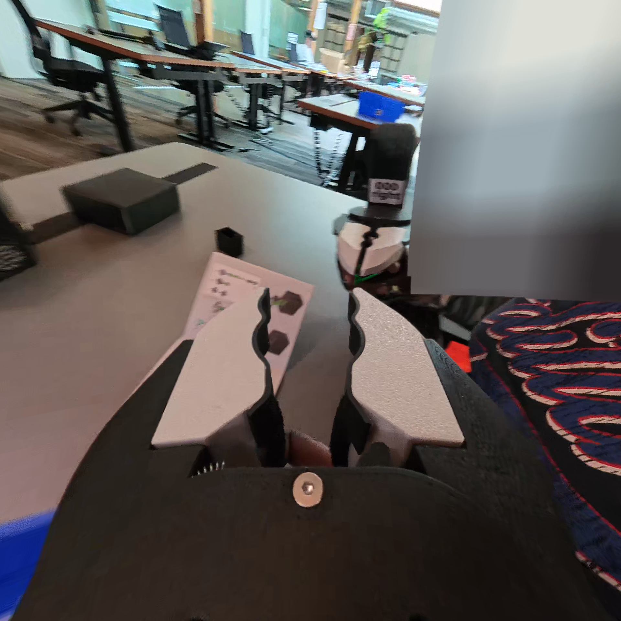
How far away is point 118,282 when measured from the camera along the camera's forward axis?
33.2 centimetres

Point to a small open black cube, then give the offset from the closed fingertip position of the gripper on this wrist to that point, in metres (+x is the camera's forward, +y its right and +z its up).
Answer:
(230, 240), offset (0.253, -0.121, 0.097)

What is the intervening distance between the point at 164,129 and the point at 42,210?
11.510ft

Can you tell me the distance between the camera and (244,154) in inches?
118.50

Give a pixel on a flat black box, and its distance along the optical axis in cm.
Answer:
(122,200), 38.3 cm

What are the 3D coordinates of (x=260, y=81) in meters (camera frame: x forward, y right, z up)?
(3.083, -0.591, 2.708)

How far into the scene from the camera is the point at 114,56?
172.8 centimetres

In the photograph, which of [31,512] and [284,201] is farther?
[284,201]

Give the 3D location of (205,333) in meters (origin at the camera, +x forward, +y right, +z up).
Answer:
(0.096, -0.038, -0.008)

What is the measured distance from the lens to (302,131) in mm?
4460

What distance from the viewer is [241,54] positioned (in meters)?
3.597

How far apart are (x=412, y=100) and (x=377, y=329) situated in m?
2.944

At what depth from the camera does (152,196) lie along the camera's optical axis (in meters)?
0.412

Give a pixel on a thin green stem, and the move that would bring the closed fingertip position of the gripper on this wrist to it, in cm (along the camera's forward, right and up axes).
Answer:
[361, 279], offset (7.2, 4.3, 1.6)

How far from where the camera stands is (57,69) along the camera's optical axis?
2.174 metres

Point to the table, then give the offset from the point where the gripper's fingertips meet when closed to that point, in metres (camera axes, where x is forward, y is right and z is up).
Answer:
(101, 322), offset (0.142, -0.229, -0.023)

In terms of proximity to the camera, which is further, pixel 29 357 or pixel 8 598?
pixel 29 357

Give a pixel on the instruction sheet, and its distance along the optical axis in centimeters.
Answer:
[232,289], 29.0 centimeters

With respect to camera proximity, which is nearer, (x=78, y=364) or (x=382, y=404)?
(x=382, y=404)

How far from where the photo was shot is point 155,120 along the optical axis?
3224 mm

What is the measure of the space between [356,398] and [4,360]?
13.22 inches

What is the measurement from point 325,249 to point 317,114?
164.8cm
